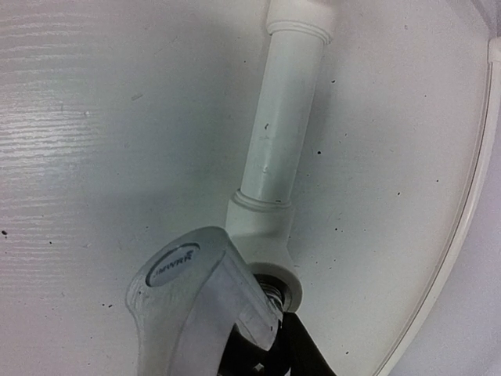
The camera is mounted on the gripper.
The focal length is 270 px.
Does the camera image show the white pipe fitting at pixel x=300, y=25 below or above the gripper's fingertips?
above
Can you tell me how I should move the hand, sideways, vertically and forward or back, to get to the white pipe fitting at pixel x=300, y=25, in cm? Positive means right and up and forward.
[+2.3, +10.7, +6.7]
